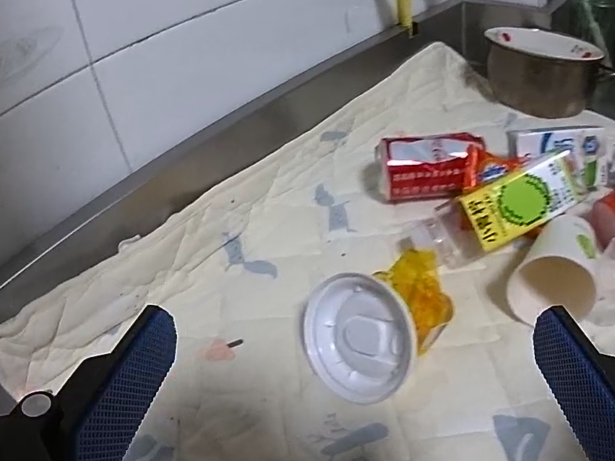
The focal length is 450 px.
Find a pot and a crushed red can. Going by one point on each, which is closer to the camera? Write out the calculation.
Pot: at (545, 74), depth ~ 55.2 cm
Crushed red can: at (428, 165), depth ~ 43.3 cm
Comparison: 43.3 < 55.2
Closer to the camera: crushed red can
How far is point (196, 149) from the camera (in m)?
0.397
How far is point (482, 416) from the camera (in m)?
0.272
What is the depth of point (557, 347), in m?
0.095
